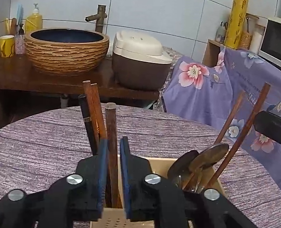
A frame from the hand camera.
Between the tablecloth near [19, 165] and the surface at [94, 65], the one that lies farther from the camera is the surface at [94, 65].
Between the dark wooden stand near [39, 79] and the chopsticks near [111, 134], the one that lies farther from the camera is the dark wooden stand.
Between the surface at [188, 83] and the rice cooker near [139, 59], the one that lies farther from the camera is the surface at [188, 83].
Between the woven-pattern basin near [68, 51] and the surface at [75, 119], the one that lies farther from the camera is the woven-pattern basin near [68, 51].
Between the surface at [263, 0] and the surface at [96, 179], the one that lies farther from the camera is the surface at [263, 0].
